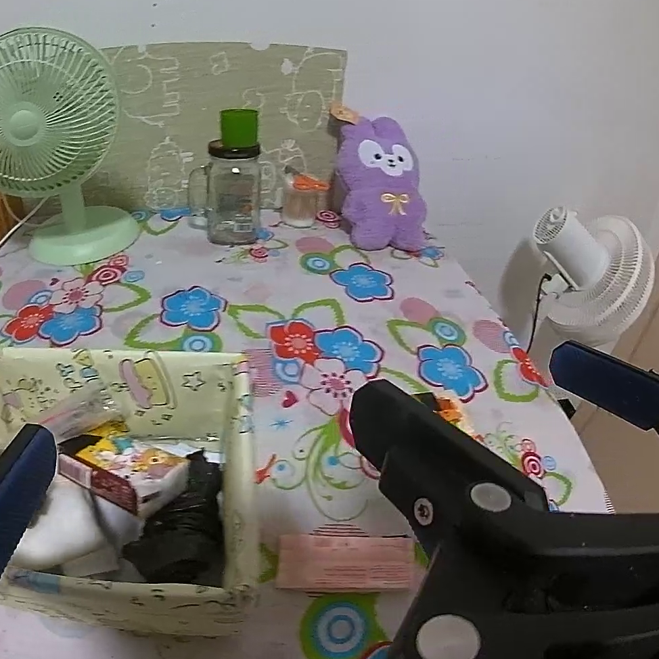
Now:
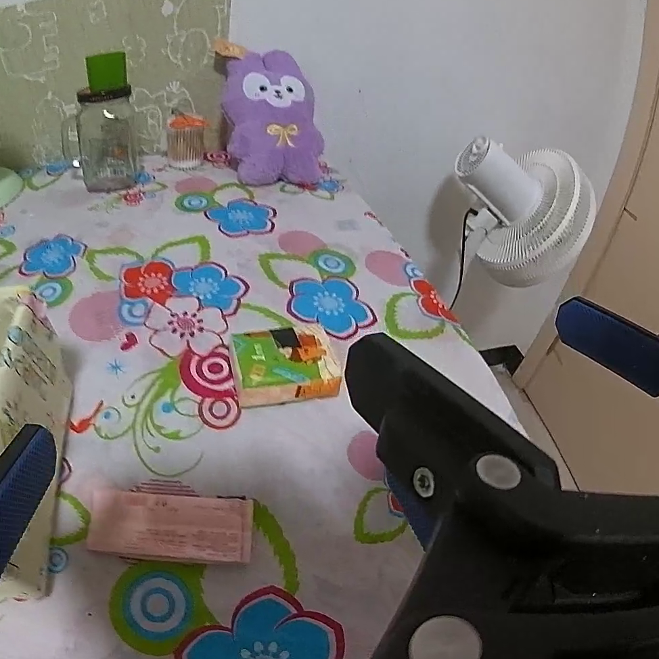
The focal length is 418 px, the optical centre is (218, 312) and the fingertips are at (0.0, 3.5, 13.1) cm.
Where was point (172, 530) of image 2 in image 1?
[352, 566]
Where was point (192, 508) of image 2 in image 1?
[367, 547]
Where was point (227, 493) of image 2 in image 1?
[391, 533]
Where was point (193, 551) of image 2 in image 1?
[372, 581]
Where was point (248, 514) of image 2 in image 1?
[410, 549]
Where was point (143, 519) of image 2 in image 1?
[327, 558]
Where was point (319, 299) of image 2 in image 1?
[441, 365]
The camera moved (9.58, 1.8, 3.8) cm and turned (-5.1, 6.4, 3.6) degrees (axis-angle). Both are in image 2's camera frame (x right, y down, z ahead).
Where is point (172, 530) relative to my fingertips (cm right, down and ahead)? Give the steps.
In image 1: (352, 566)
Lens distortion: too large to triangulate
Estimated depth: about 20.6 cm
Right of the camera: about -2.5 cm
Down from the camera: about 12.0 cm
From the fingertips = (right, down, depth) - fingertips = (-2.5, 12.0, 20.6) - (0.0, 3.5, 13.1) = (-2.5, 8.5, 7.5) cm
If I closed now, would that point be between the fingertips? no
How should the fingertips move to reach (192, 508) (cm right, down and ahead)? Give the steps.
In image 1: (367, 547)
Lens distortion: too large to triangulate
Estimated depth: about 21.6 cm
Right of the camera: about -1.4 cm
Down from the camera: about 11.0 cm
From the fingertips = (right, down, depth) - fingertips = (-1.4, 11.0, 21.6) - (0.0, 3.5, 13.1) = (-1.4, 7.5, 8.5) cm
If I closed now, would that point be between the fingertips? no
